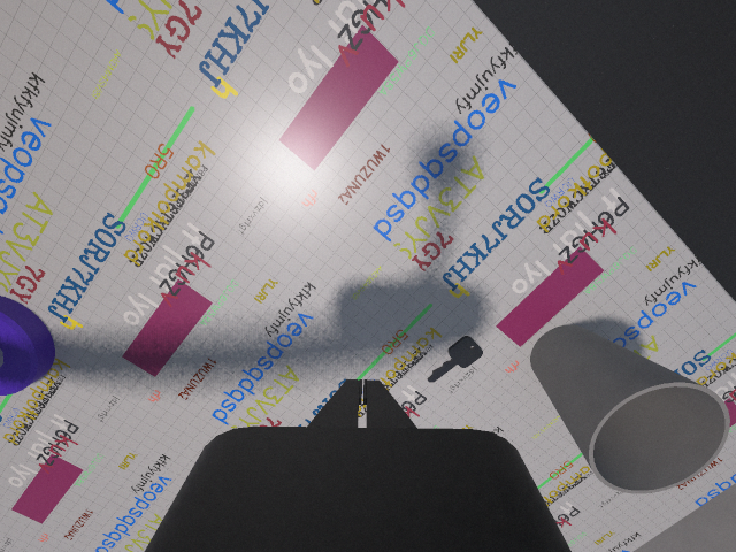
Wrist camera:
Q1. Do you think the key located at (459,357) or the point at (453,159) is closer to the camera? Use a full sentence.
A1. Between the key located at (459,357) and the point at (453,159), the one that comes first in depth is the point at (453,159).

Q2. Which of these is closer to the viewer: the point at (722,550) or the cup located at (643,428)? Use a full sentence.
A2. Comparing the point at (722,550) and the cup located at (643,428), the smaller distance from the camera belongs to the cup located at (643,428).

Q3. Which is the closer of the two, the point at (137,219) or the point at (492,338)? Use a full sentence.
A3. Of the two, the point at (137,219) and the point at (492,338), the one nearest the camera is the point at (137,219).

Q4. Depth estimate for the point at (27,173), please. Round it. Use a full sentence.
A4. From the lens, the point at (27,173) is about 25cm away.

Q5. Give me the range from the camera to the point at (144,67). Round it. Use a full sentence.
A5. The point at (144,67) appears at a camera distance of 23cm.

